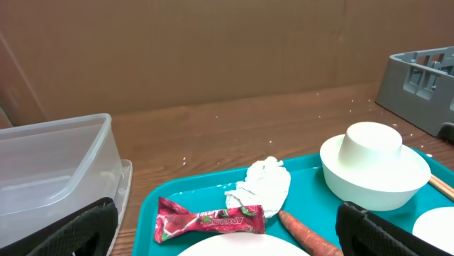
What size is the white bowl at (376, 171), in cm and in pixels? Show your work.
True size ≈ 9.9 cm
Edges: (340, 197), (401, 138)
Size in pixels = √((401 - 340)² + (197 - 138)²) = 85 px
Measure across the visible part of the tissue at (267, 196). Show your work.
True size ≈ 6.1 cm
Edges: (246, 176), (280, 209)
Size in pixels = √((280 - 246)² + (209 - 176)²) = 47 px
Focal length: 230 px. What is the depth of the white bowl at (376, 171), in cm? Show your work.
Distance = focal length × true size / size in pixels = 230 × 9.9 / 85 = 26.8 cm
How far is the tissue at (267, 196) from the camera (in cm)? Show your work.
Distance = focal length × true size / size in pixels = 230 × 6.1 / 47 = 29.9 cm
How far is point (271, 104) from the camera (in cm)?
55.4
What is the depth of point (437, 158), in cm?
33.7
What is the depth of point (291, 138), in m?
0.426
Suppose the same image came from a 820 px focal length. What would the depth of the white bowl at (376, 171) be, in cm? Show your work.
Distance = focal length × true size / size in pixels = 820 × 9.9 / 85 = 95.5 cm
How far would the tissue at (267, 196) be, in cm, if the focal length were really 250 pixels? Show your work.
Distance = focal length × true size / size in pixels = 250 × 6.1 / 47 = 32.4 cm
